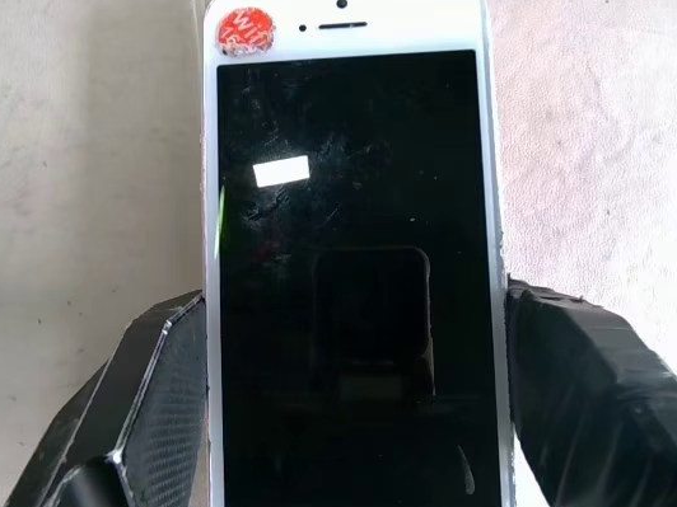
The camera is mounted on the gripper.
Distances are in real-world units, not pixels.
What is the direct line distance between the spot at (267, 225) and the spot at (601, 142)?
7.9 cm.
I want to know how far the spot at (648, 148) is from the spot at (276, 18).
8.8 cm.
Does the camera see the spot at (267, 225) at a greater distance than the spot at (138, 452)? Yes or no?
Yes.
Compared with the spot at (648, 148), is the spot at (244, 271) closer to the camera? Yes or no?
Yes.
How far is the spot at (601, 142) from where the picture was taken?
11.7 cm.
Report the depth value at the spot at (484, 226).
9.4 cm.
